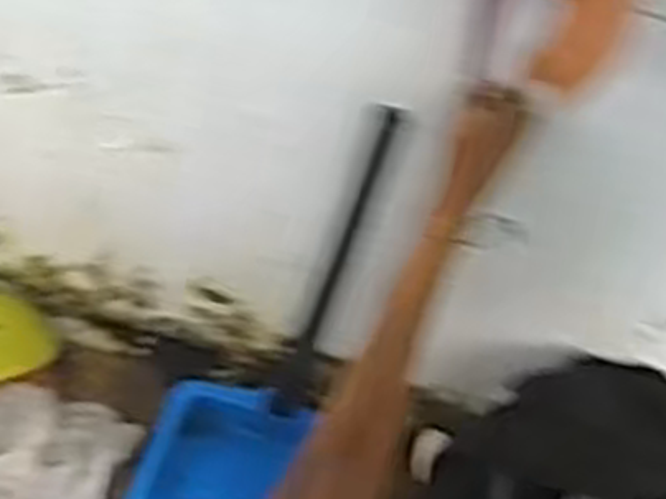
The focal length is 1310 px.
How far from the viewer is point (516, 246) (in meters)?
1.356

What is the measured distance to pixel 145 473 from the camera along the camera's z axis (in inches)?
56.21

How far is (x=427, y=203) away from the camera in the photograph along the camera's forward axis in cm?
111.0

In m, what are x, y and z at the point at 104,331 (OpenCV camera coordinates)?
(-0.271, 0.099, 1.545)

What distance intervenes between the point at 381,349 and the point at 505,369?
0.788 feet

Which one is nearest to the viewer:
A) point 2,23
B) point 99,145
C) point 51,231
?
point 2,23

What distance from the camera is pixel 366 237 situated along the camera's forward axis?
1.167 m

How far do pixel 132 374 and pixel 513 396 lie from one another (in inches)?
17.28

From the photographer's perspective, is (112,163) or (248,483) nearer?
(112,163)

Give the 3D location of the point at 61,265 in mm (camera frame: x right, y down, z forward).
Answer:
(-306, 19, 1462)

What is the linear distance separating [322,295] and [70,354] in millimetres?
396

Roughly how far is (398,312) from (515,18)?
1.316 feet

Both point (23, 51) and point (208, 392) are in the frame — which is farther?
point (208, 392)

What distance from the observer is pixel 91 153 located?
1.284 metres

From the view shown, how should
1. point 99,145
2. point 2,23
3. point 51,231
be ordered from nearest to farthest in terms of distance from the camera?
point 2,23
point 99,145
point 51,231

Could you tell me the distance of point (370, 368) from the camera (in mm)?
1211

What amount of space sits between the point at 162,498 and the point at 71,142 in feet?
1.339

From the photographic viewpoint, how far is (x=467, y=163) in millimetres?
1076

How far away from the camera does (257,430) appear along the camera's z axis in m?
1.446

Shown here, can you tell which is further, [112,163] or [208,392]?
[208,392]

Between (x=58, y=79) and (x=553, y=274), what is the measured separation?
530mm

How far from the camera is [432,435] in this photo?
1.513 metres

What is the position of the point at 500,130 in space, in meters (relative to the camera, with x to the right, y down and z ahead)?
(0.132, -0.095, 1.054)
